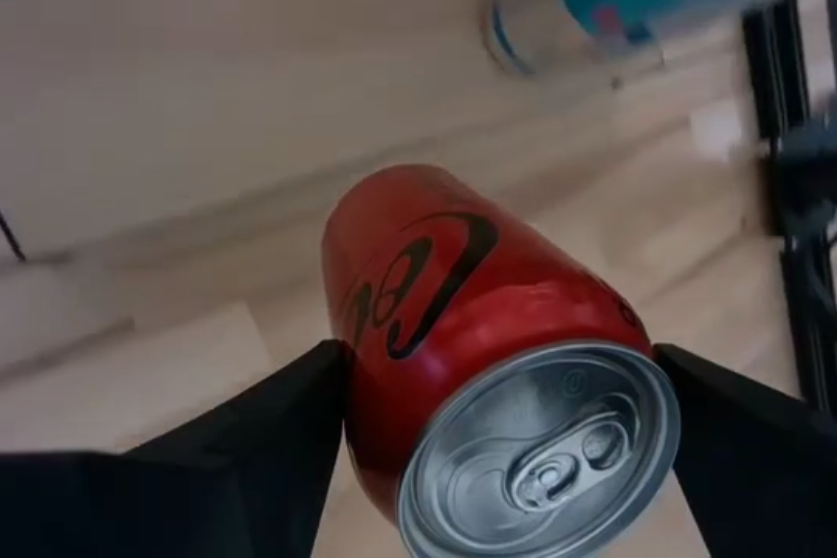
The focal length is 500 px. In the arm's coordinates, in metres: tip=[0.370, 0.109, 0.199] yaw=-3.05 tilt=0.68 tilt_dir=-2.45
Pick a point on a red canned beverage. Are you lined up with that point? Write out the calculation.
Red canned beverage: pixel (512, 423)
Where the gripper would land if lowered vertically: (512, 371)
Gap right in the image: about -0.014 m
Gap up in the image: about -0.005 m
Image right, in the arm's axes = (cos(yaw), sin(yaw)) = (cos(-3.05), sin(-3.05)) = (-0.996, -0.091)
Image up, in the arm's axes = (-sin(yaw), cos(yaw)) = (0.091, -0.996)
Move = gap right * image right + gap up * image up = -0.014 * (-0.996, -0.091) + (-0.005) * (0.091, -0.996) = (0.013, 0.006) m
Goal = tip + move = (0.370, 0.109) + (0.013, 0.006) = (0.383, 0.115) m
Distance to move = sqrt(0.013^2 + 0.006^2) = 0.014 m
Lined up (within 0.02 m)? 0.014 < 0.02, so yes
